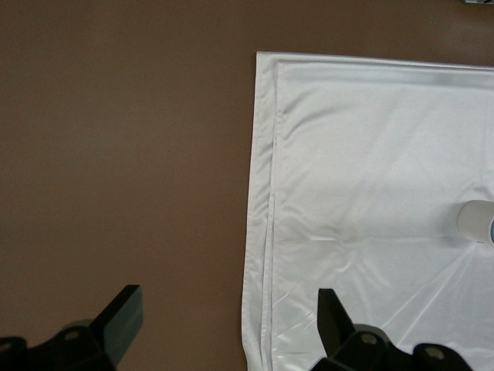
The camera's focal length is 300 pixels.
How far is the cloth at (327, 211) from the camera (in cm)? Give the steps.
Real size ≈ 44.2 cm
Endpoints: (248, 211), (458, 211)
Apparent size = 458 - 248 = 210 px
Distance from the camera = focal length * real size / apparent size = 300 * 44.2 / 210 = 63.1 cm
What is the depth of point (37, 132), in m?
0.565
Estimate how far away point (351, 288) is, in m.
0.630
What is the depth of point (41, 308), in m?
0.599
